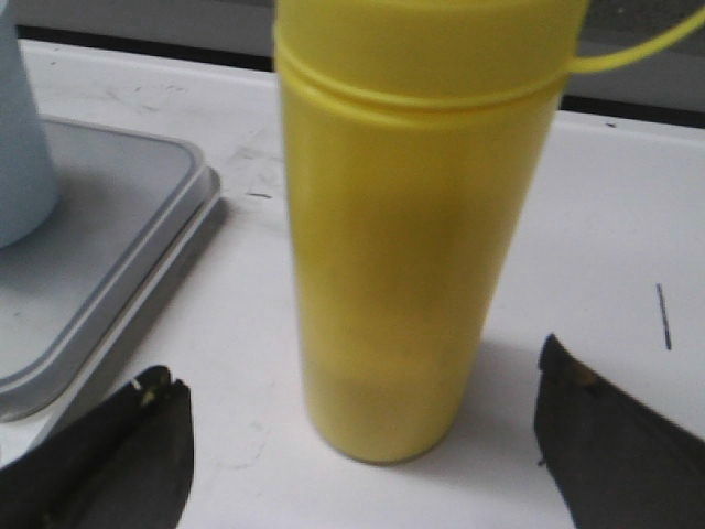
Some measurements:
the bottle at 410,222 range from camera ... 11.8 centimetres
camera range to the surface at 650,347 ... 23.7 centimetres
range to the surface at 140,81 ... 39.4 centimetres
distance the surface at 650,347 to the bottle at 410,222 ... 17.3 centimetres
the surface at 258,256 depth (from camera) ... 27.3 centimetres
